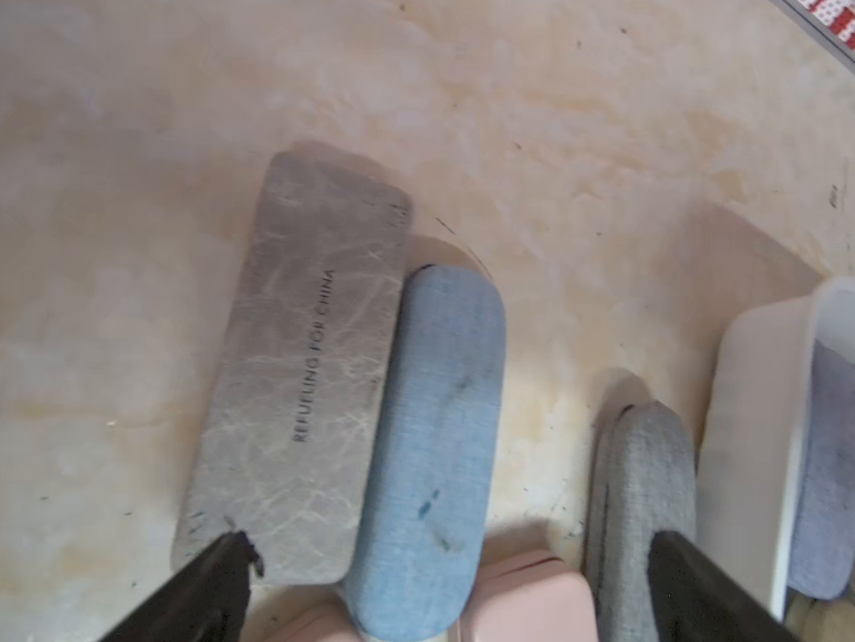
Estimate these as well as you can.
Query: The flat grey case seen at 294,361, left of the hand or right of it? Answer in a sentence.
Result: In the photo, the flat grey case seen at 294,361 is found to the left of the gripper.
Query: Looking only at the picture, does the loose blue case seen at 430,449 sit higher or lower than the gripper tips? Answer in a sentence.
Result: In the picture, the loose blue case seen at 430,449 appears higher than the gripper tips.
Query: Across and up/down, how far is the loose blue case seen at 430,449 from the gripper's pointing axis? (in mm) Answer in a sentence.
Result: It's 6 millimetres left and 49 millimetres down in the gripper's frame.
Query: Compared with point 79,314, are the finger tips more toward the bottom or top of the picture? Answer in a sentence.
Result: The finger tips are nearer the bottom of the picture than point 79,314.
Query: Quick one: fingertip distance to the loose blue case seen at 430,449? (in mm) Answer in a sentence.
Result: The Euclidean distance from the gripper fingertips to the loose blue case seen at 430,449 is 96 millimetres.
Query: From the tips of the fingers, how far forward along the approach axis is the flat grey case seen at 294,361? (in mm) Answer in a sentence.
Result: In the gripper's forward direction, the gap from the tips to the flat grey case seen at 294,361 measures 85 millimetres.
